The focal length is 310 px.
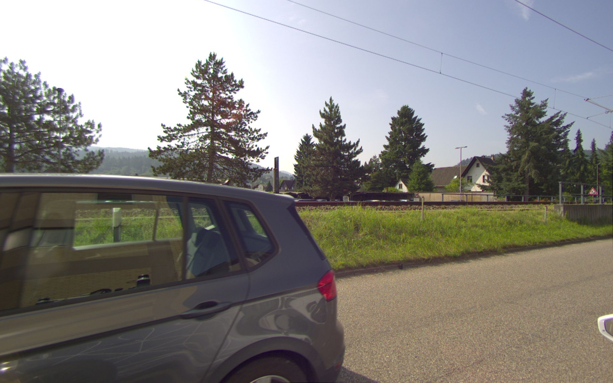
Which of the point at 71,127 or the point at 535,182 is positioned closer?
the point at 71,127

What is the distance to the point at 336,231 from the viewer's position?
8.40ft

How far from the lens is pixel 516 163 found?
2112 inches

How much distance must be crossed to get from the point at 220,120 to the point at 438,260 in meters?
21.8

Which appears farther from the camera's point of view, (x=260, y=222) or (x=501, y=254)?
(x=501, y=254)

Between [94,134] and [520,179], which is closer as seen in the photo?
[94,134]

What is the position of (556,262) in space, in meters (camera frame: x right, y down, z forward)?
(5.69, 1.52, 7.24)

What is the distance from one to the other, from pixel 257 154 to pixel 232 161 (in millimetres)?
2132

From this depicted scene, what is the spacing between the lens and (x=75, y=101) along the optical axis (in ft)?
67.3

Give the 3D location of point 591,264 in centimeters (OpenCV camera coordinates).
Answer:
(635, 153, 705)

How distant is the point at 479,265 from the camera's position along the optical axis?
675cm

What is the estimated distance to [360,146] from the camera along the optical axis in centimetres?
2913

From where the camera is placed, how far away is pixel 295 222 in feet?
10.0

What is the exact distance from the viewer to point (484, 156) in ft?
213

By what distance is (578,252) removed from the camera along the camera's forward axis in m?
8.47

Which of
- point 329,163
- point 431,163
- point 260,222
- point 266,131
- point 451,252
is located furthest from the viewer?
point 431,163

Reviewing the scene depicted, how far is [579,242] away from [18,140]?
91.8ft

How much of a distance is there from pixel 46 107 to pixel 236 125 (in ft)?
38.7

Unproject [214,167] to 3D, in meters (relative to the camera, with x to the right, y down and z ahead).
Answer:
(-7.14, -1.93, 23.77)

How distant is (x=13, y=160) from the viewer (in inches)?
734

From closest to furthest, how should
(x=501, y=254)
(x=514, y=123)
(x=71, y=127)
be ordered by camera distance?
(x=501, y=254)
(x=71, y=127)
(x=514, y=123)

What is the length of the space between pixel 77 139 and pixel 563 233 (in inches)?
1017

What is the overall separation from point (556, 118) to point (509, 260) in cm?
5367
